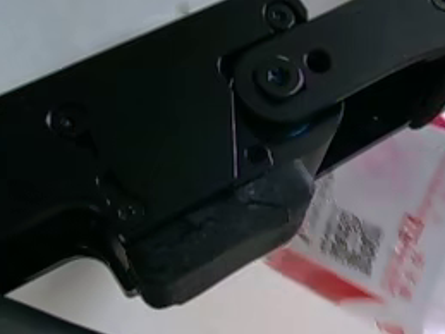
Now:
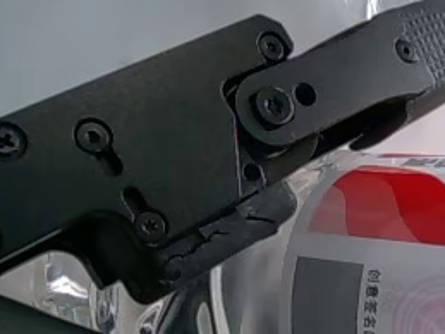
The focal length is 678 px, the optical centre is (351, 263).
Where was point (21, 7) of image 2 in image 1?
out of view
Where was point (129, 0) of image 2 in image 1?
out of view
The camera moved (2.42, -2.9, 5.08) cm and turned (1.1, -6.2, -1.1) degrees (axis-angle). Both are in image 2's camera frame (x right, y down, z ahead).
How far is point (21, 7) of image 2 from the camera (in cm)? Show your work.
Match in image 1: out of view, so can't triangulate
Depth ≈ 12.5 cm
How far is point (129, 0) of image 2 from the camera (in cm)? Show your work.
Match in image 1: out of view, so can't triangulate
Depth ≈ 14.1 cm
